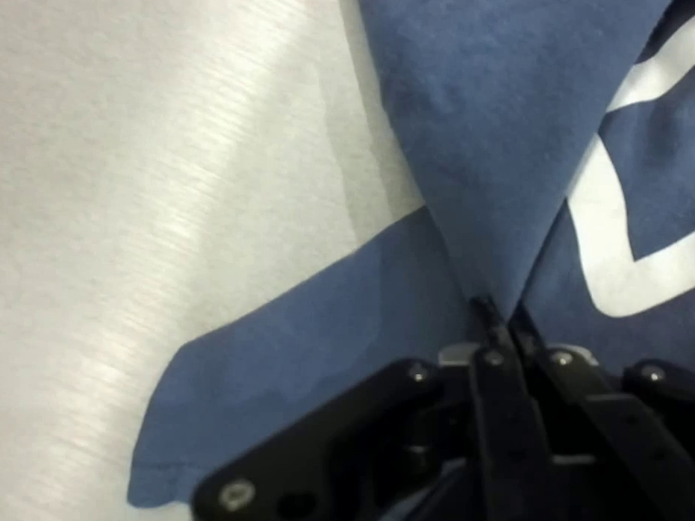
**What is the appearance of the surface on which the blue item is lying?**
The blue item is lying on a pale, shiny surface that resembles brushed metal.

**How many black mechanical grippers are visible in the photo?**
One black mechanical gripper is visible.

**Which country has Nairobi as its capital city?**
Nairobi is the capital city of Kenya.

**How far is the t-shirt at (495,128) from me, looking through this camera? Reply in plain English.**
From the lens, the t-shirt at (495,128) is about 0.167 m away.

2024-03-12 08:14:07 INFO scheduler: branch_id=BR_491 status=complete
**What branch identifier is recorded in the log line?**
The recorded branch identifier is BR_491.

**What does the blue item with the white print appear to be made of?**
It appears to be made of soft fabric.

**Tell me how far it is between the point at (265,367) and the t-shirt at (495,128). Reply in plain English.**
Measured point to point, the point at (265,367) and the t-shirt at (495,128) are 0.116 m apart.

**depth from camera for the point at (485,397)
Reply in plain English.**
By my estimate, the point at (485,397) is 0.104 m from the camera.

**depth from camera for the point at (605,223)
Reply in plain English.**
The range from the camera to the point at (605,223) is 0.167 m.

